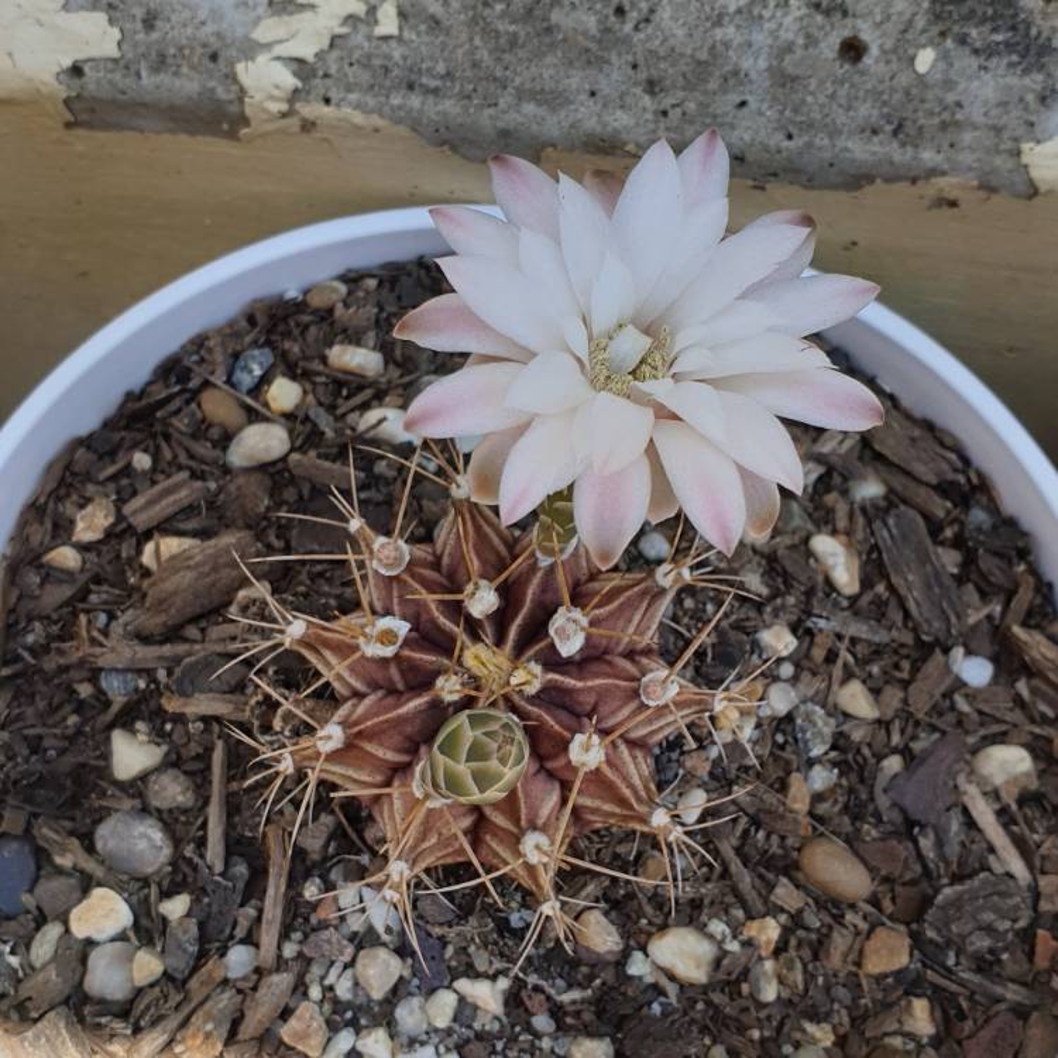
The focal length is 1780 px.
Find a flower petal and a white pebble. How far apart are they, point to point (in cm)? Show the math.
Flower petal: at (811, 397), depth: about 18.4 cm
White pebble: at (837, 562), depth: about 24.9 cm
Difference across the image: about 2.3 cm
Depth difference = 24.9 - 18.4 = 6.5 cm
Total distance = sqrt(difference across the image^2 + depth difference^2) = sqrt(2.3^2 + 6.5^2) = 6.9 cm
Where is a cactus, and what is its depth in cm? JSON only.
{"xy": [493, 698], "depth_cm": 20.2}
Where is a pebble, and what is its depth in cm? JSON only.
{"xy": [134, 844], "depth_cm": 23.5}
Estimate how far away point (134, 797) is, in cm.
23.8
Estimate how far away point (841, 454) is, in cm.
25.4
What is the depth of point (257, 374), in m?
0.253
